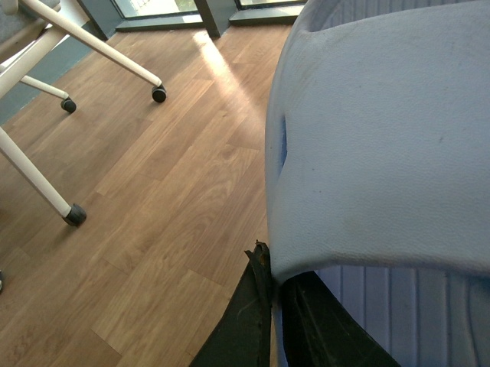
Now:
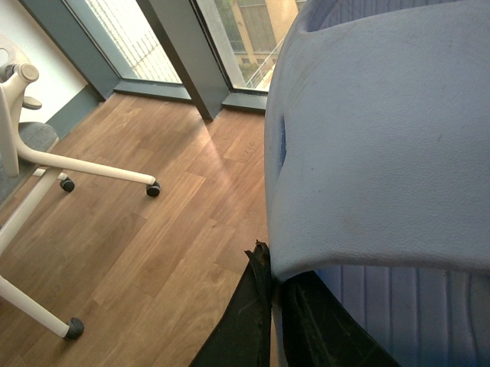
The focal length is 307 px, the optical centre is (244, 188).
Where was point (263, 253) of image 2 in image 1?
on the gripper
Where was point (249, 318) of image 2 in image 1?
on the gripper
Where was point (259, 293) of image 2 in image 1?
on the gripper
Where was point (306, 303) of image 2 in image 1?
on the gripper
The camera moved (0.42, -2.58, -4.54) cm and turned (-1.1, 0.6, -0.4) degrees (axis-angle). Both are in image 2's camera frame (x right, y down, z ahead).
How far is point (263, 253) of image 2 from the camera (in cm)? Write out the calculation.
In image 1: it moves with the camera, so can't triangulate
Depth ≈ 8.0 cm
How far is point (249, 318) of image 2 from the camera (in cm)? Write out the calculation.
In image 1: it moves with the camera, so can't triangulate
Depth ≈ 6.6 cm
